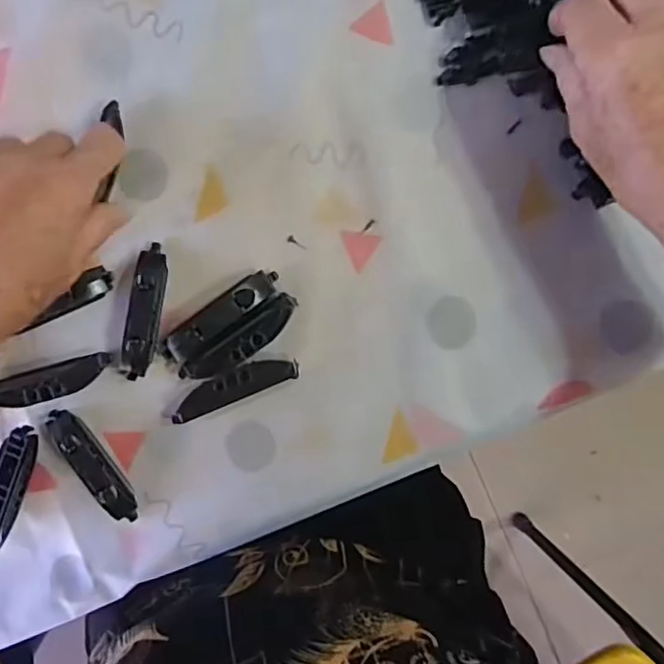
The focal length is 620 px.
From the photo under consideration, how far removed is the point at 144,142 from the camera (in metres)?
0.36

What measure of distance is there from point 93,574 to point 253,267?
0.22 m

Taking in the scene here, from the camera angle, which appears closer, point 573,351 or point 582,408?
point 573,351

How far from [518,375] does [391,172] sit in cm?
14.8

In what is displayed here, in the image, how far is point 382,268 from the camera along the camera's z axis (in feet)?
1.27

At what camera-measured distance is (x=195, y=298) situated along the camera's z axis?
14.80 inches

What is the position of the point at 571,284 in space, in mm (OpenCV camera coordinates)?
(142, -29, 403)

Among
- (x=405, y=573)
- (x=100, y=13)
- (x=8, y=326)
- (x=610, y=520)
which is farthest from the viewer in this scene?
(x=610, y=520)

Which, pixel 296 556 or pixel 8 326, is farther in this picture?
pixel 296 556

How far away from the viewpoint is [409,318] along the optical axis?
0.39 metres

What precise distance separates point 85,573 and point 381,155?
1.051ft

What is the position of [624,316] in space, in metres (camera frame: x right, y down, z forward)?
(0.174, -0.009, 0.408)

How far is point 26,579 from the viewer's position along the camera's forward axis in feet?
1.22

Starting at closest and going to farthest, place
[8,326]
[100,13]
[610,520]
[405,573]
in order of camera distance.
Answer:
[8,326] → [100,13] → [405,573] → [610,520]

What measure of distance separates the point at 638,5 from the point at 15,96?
333 mm

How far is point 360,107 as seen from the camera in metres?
0.38

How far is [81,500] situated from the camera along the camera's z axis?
0.37m

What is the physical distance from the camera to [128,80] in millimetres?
360

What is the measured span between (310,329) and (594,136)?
0.18 m

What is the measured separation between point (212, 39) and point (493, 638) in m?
0.44

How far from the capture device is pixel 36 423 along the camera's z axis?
36.2 cm

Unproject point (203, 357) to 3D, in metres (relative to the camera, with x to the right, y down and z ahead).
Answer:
(-0.078, 0.015, 0.365)
